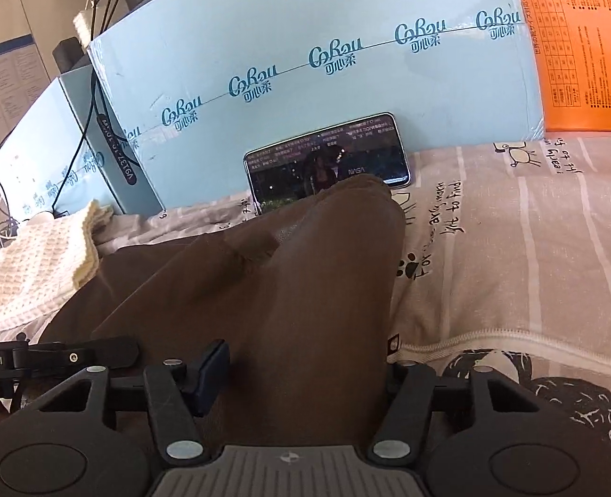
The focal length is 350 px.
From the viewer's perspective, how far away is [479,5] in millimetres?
252

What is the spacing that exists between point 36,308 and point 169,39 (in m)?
0.36

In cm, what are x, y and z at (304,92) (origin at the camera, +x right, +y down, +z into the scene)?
(0.0, -15.5, 32.5)

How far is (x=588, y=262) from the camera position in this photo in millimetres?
151

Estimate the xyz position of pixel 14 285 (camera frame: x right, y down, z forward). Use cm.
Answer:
(-42.7, 4.9, 38.5)

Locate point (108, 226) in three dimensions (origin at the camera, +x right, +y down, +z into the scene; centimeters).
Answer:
(-28.0, -3.4, 44.4)

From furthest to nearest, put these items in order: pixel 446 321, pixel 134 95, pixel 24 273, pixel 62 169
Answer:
pixel 62 169 > pixel 24 273 > pixel 134 95 > pixel 446 321

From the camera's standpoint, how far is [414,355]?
5.52 inches

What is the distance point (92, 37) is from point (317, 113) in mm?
364

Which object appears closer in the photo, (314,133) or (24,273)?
(314,133)

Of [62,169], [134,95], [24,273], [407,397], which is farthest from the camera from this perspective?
[62,169]

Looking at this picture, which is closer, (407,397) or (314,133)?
(407,397)

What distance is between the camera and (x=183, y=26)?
0.30 m

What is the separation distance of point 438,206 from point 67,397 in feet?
0.77

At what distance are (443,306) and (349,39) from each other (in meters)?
0.26

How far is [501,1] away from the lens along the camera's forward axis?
0.24m

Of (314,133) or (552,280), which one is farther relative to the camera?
(314,133)

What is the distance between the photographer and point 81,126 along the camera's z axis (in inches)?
15.14

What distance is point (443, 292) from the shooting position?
167mm

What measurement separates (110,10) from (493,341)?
57.6 cm

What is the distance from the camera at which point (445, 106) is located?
1.032ft

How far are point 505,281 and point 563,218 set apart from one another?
7.5 cm

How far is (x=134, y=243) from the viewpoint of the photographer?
387 mm
